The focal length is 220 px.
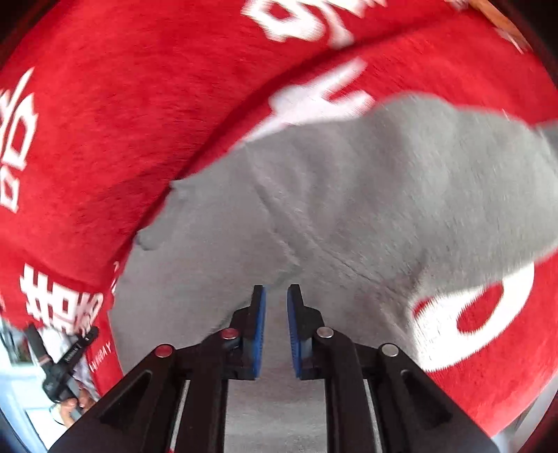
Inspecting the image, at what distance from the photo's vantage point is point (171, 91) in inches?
6.43

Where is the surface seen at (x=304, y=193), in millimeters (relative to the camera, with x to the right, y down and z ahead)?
(22, -33, 163)

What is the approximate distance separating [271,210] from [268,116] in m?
0.114

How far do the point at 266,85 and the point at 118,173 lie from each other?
0.703ft

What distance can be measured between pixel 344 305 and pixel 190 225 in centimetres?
18.3

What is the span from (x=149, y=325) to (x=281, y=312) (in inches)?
8.37

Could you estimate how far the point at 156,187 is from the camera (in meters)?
0.272

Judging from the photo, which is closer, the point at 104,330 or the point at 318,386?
the point at 318,386

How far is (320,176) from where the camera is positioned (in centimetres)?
15.9

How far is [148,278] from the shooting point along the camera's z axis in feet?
0.867

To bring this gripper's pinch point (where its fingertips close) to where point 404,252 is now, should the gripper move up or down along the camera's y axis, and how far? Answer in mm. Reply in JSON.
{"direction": "up", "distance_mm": 27}

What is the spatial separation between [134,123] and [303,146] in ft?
0.607

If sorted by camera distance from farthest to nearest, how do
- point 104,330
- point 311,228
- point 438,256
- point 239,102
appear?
point 104,330
point 239,102
point 311,228
point 438,256

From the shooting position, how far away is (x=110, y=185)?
0.223m

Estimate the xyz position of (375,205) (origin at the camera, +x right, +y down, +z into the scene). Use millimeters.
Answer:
(68, -21, 134)

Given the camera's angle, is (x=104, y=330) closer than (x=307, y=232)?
No

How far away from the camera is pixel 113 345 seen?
0.350 meters

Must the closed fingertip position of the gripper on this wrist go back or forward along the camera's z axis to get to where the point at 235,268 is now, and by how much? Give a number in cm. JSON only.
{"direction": "forward", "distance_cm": 5.4}

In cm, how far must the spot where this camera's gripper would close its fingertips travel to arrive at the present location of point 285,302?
2.7

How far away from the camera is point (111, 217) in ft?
0.900

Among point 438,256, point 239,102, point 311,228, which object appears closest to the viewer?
point 438,256

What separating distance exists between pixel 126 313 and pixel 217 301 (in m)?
0.233

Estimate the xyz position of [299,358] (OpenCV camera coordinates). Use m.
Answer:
(0.009, 0.046, 0.072)

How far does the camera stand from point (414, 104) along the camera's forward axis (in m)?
0.129

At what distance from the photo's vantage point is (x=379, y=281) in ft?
0.403

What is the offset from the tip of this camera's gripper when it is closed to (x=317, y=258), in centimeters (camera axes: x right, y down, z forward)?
(2.8, -2.1, 1.8)

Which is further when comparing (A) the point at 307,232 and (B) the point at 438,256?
(A) the point at 307,232
